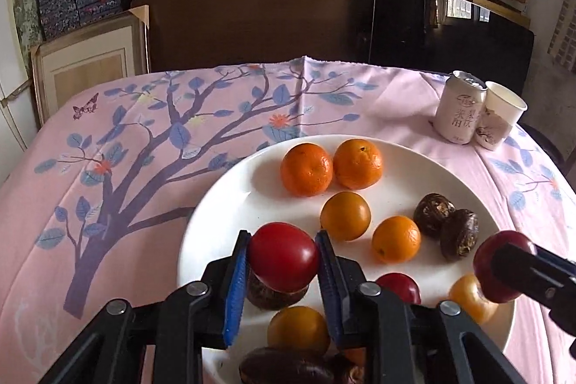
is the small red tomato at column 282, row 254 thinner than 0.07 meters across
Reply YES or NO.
YES
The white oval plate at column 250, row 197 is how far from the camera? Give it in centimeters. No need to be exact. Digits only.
22
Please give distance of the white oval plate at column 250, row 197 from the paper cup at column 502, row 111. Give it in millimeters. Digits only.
336
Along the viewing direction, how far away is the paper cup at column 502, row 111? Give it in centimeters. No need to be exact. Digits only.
26
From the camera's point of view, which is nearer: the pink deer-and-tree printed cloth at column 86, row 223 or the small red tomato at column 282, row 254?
small red tomato
